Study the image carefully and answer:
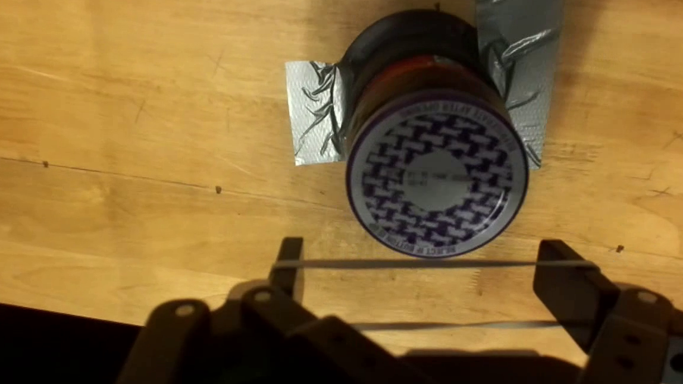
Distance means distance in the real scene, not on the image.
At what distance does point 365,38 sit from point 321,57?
0.099 ft

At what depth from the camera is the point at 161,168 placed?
1.044ft

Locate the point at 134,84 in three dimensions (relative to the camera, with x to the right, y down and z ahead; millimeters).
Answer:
(-140, -73, 294)

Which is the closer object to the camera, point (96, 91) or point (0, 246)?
point (96, 91)

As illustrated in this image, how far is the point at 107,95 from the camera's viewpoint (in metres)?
0.299

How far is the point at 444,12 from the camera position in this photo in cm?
25.7

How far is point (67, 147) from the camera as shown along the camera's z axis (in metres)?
0.319

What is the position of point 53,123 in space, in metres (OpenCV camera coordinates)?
(-0.206, -0.049, 0.311)

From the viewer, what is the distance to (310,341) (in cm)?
8.9

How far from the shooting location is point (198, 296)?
36.6 cm

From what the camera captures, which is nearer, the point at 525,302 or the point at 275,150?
the point at 275,150

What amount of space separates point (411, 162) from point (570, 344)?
0.938 feet

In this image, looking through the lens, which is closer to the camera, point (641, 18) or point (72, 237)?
point (641, 18)

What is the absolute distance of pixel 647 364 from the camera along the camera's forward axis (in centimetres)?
8.4

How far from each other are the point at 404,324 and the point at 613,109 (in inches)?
8.50

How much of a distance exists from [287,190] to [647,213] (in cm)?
24.7

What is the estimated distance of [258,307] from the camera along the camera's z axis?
0.110 meters

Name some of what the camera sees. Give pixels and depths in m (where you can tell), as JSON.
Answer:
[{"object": "rubber band", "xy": [407, 264]}, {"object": "lid", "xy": [435, 179], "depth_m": 0.153}, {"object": "silver tape", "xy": [315, 113], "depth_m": 0.289}]
